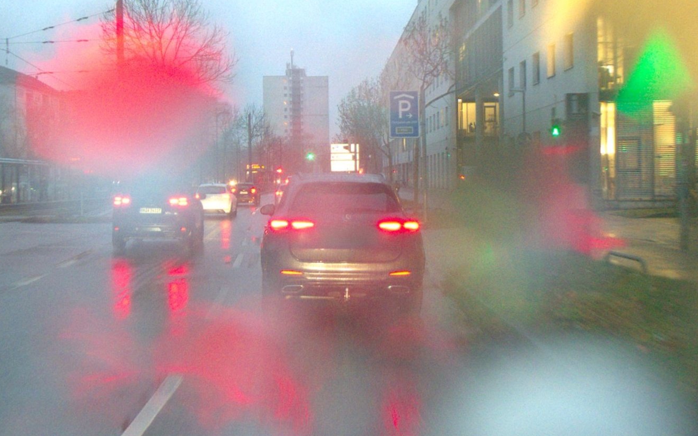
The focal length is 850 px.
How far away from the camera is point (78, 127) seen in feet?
227

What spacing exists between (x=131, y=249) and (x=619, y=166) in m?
20.2

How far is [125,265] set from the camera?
1868 centimetres

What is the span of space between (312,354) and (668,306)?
360cm

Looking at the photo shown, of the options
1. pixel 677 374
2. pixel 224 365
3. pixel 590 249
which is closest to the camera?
pixel 677 374

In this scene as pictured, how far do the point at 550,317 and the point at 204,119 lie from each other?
170ft

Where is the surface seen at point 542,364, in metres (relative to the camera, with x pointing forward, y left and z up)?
(7.34, -1.65, -1.19)

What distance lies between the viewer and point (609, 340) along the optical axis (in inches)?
280

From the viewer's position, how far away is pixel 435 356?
8.74 m

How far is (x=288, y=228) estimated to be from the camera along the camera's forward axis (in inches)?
346

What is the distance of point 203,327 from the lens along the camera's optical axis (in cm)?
866

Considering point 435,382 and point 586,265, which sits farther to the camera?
point 586,265

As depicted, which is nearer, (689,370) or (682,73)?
(689,370)

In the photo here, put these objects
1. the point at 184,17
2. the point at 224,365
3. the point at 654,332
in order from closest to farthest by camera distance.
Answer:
1. the point at 654,332
2. the point at 224,365
3. the point at 184,17

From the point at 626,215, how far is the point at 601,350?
73.0ft

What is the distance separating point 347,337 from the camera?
8705 mm

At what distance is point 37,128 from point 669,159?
139ft

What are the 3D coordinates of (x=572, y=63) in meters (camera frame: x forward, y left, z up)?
(34.59, -9.13, 6.00)

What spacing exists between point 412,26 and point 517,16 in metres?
12.8

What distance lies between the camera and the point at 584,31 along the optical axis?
32.0m

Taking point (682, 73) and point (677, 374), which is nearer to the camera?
point (677, 374)

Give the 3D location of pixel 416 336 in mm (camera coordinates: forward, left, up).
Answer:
(8814, -693, -1161)

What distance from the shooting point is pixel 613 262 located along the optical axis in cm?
1322
